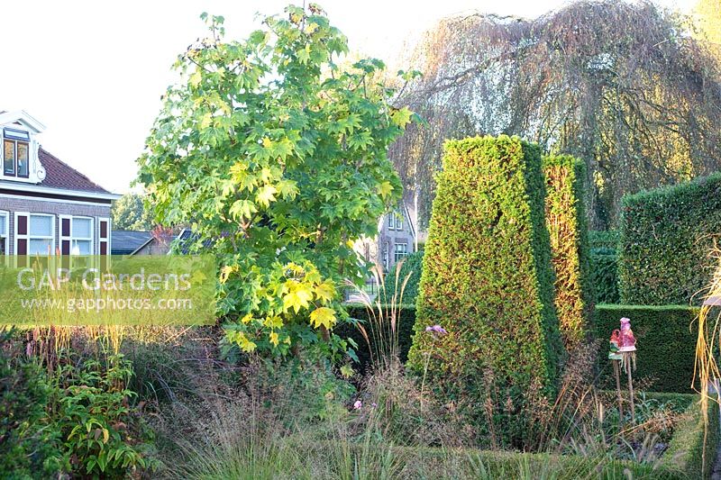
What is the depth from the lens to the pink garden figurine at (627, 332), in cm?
512.9
